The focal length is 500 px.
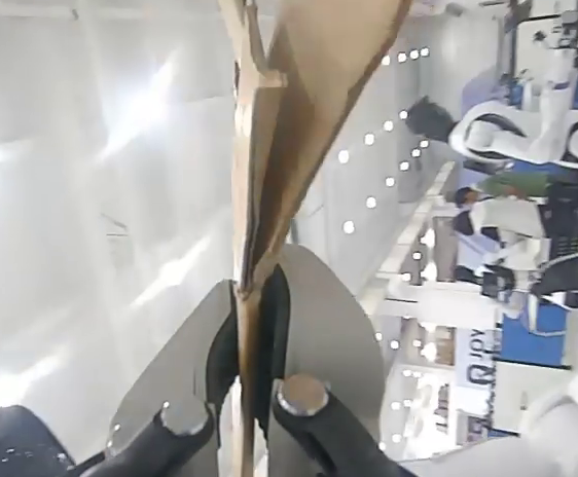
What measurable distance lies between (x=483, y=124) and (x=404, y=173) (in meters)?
5.622

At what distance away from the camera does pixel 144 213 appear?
449.3 centimetres

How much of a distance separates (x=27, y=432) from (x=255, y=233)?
0.480 metres

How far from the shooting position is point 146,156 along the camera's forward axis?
4556mm

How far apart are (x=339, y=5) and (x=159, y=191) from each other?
15.611ft

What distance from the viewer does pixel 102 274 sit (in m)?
4.076

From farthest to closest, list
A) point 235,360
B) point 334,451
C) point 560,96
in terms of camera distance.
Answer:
1. point 560,96
2. point 235,360
3. point 334,451

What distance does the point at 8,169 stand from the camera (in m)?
3.467

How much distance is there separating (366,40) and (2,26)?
4.309 m

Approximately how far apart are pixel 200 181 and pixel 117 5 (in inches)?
70.53

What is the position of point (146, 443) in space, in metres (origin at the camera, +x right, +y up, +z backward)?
(-0.022, -0.034, -0.077)

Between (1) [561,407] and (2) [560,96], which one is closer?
(1) [561,407]

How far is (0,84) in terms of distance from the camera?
345.8 cm

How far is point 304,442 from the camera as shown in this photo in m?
0.081

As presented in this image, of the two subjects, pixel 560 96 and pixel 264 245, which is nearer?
pixel 264 245

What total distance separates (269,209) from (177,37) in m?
5.408

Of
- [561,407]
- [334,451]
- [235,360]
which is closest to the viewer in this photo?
[334,451]

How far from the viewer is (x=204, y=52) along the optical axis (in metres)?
5.274

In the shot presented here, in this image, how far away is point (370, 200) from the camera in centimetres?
770.2

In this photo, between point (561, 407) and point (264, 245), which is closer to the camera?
point (264, 245)

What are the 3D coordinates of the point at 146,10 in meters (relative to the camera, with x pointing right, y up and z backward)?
(-1.305, 2.170, -4.657)

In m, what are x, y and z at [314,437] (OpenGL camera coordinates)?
(0.005, -0.033, -0.080)

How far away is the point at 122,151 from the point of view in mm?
4345
